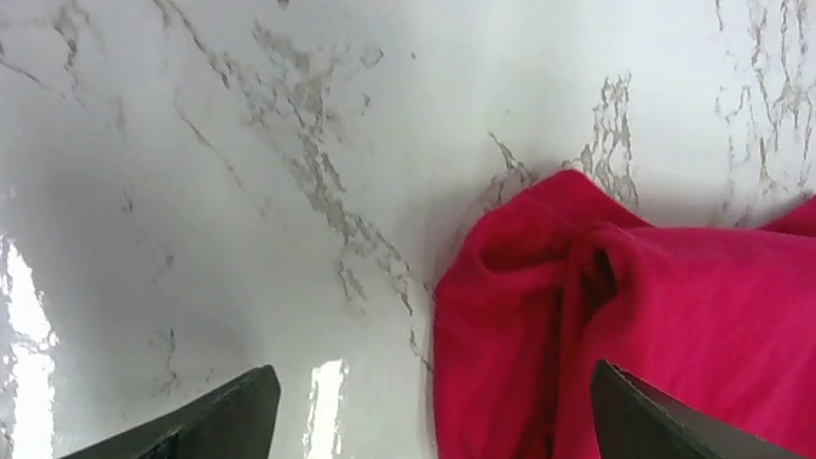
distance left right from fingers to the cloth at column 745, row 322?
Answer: Just about 10.9 centimeters to the right.
